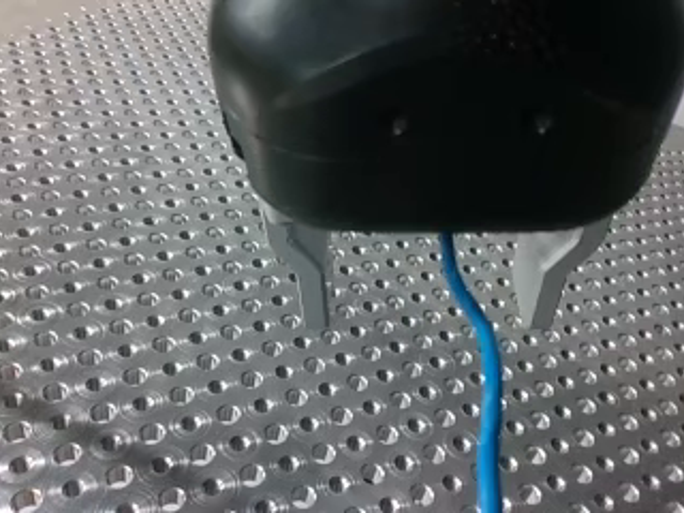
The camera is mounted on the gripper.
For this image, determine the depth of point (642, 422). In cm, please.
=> Around 29.3 cm.
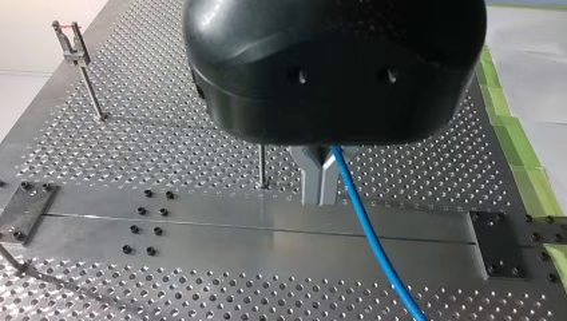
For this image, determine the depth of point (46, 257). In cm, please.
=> Around 50.5 cm.
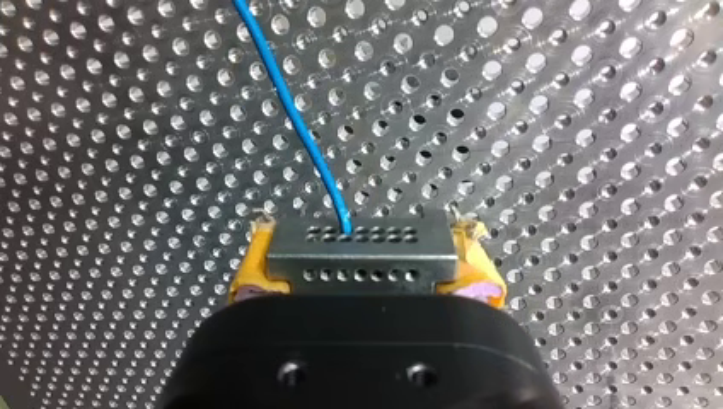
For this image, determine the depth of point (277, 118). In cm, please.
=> Around 28.7 cm.
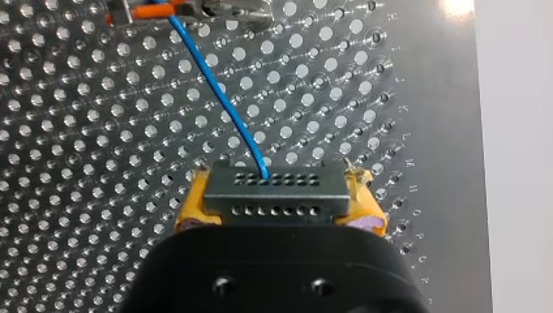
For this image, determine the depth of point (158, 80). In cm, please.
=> Around 29.1 cm.
